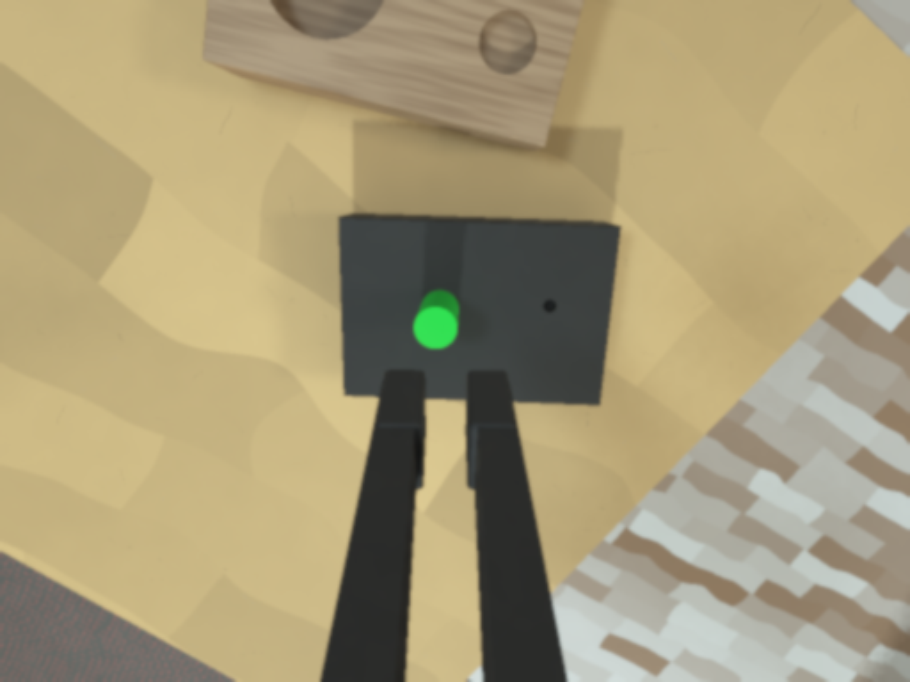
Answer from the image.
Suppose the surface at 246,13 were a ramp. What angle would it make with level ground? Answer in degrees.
approx. 0 deg
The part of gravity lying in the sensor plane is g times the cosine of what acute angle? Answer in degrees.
approx. 73 deg
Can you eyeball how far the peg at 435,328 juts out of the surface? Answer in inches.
approx. 1 inch
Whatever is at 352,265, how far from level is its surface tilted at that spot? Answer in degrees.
approx. 0 deg
